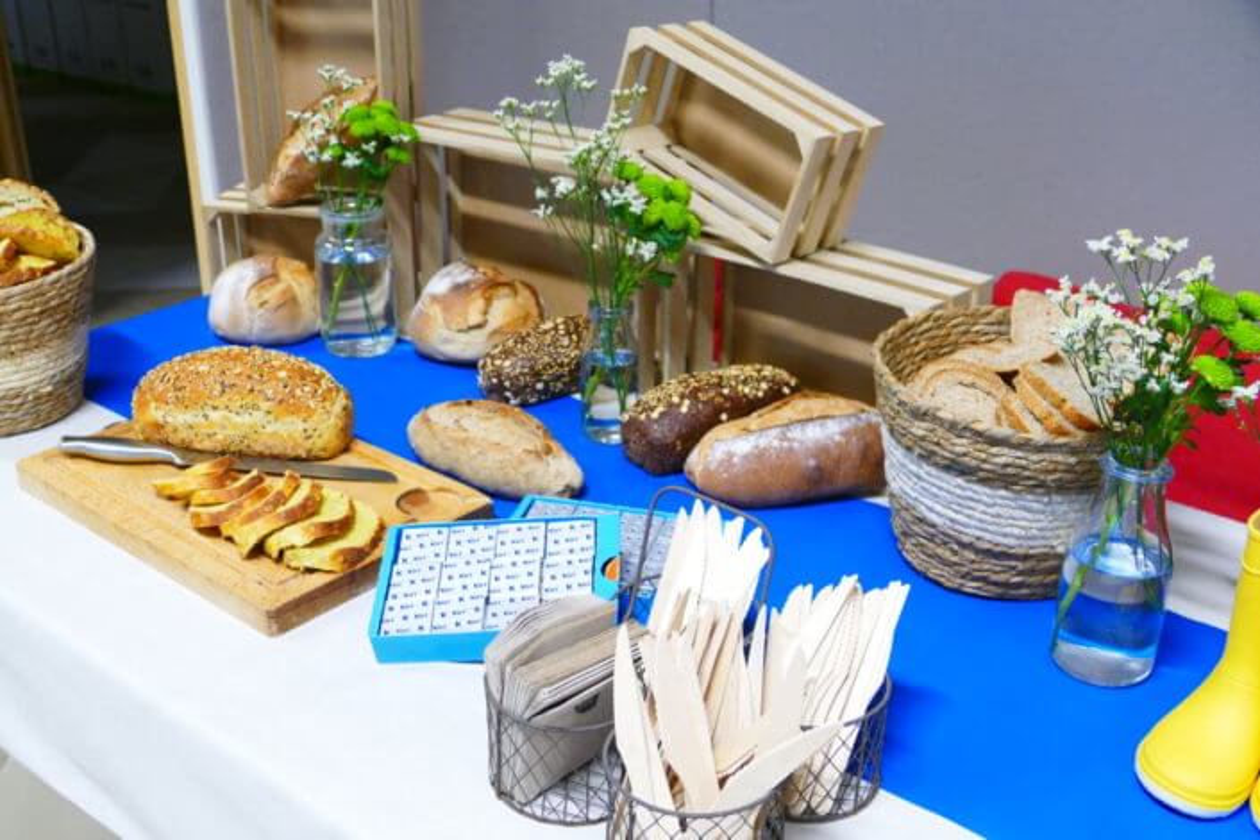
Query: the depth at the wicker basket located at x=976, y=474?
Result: about 135.7 cm
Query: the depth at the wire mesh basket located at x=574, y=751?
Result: about 123.0 cm
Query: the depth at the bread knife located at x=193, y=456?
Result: about 155.0 cm
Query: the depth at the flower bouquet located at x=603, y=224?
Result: about 173.6 cm
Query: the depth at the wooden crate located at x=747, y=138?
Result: about 167.0 cm
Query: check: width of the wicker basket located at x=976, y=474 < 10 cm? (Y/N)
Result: N
